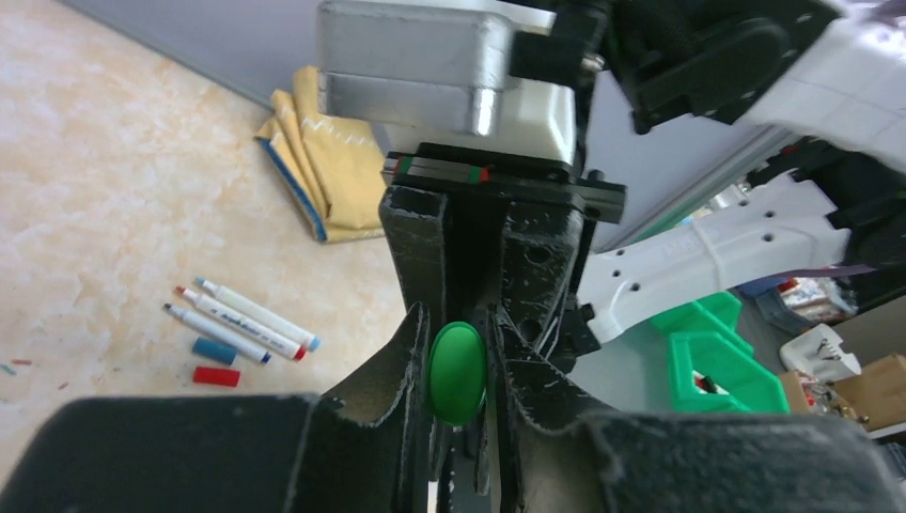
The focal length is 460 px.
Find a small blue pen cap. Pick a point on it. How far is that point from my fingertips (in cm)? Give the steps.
Where the fingertips would meet: at (460, 316), depth ~ 14.9 cm
Small blue pen cap: at (208, 347), depth ~ 34.8 cm
Forward = object depth - fingertip depth = 34.8 - 14.9 = 19.9 cm
Right of the fingertips ~ -19.1 cm
Down from the fingertips ~ 5.0 cm
Distance = sqrt(forward**2 + right**2 + down**2) = sqrt(19.9**2 + (-19.1)**2 + 5.0**2) = 28.0 cm
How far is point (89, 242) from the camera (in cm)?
34.7
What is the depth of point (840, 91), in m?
0.227
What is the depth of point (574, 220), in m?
0.133
